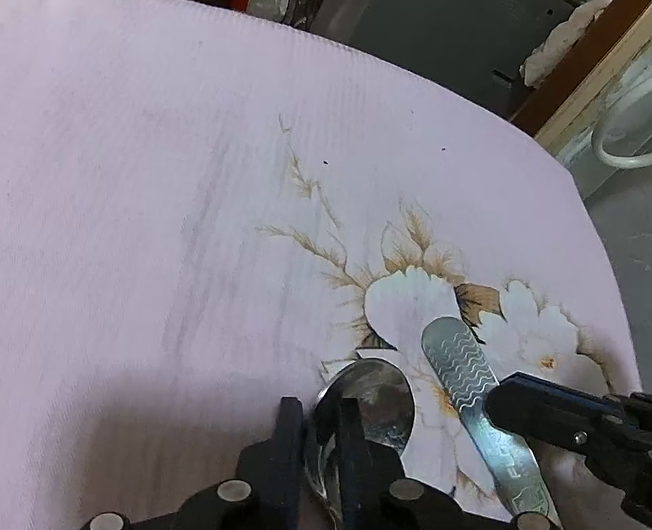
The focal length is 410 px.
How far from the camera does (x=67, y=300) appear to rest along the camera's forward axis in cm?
11.1

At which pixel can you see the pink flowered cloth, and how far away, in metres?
(56, 241), 0.119 metres

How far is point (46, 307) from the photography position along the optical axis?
10.7 cm

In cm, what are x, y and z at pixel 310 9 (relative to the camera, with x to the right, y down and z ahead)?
(-4.8, -92.1, 127.9)

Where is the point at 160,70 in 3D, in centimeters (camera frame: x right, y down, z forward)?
(-8.3, -10.2, 18.4)

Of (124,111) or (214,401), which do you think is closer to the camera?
(214,401)

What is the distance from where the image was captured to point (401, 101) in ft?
0.837

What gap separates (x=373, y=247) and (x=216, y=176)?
73 mm

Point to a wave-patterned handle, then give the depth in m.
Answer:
[459,368], 0.156 m

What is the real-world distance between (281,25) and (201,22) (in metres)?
0.058

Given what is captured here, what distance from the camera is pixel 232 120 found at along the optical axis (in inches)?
7.30

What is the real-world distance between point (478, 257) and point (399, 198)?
5.1 cm

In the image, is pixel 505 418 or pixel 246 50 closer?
pixel 505 418

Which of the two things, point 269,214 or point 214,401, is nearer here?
point 214,401

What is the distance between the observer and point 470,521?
0.219 ft

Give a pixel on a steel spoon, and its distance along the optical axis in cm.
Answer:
(372, 395), 12.1 cm

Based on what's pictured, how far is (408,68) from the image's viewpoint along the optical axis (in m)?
0.898

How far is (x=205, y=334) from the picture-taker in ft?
0.411

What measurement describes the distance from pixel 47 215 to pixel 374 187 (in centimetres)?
14.6

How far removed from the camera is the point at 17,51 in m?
0.152
